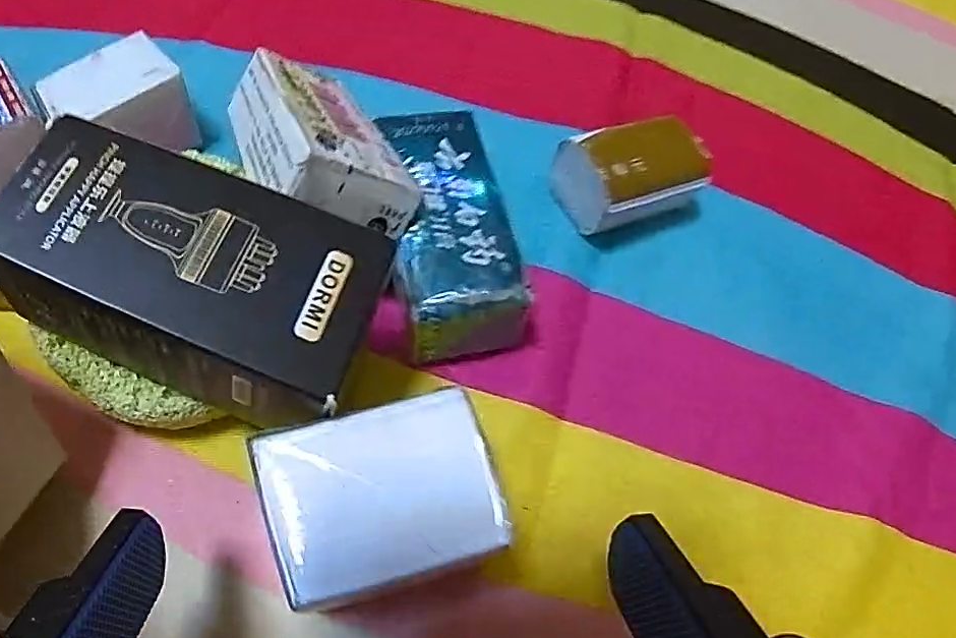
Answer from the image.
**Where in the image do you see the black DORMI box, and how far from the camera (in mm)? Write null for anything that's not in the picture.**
[182, 263], 112 millimeters

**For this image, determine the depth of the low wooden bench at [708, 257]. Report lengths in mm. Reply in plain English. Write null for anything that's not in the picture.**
null

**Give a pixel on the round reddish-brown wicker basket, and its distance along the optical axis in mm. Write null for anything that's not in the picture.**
null

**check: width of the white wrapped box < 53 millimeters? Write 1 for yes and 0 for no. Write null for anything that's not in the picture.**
1

